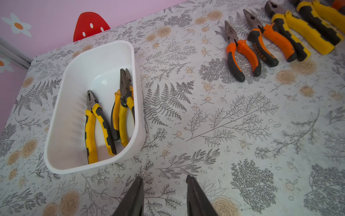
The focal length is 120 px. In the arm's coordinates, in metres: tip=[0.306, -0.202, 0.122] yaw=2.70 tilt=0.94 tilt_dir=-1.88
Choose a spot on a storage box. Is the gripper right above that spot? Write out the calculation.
Storage box: pixel (62, 112)
Spot straight below the gripper: (181, 177)
Gap right in the image ~ -0.218 m
Gap up in the image ~ 0.106 m
Image right, in the arm's axes = (cos(yaw), sin(yaw)) = (cos(2.70), sin(2.70)) = (-0.904, 0.427)
Image up, in the arm's axes = (-sin(yaw), cos(yaw)) = (-0.427, -0.904)
Move = gap right * image right + gap up * image up = -0.218 * (-0.904, 0.427) + 0.106 * (-0.427, -0.904) = (0.152, -0.189) m
New position = tip + move = (0.306, -0.202) + (0.152, -0.189) = (0.458, -0.391) m
Length of the move = sqrt(0.152**2 + (-0.189)**2) = 0.243 m
Lined up (within 0.02 m)? 0.243 >= 0.02, so no
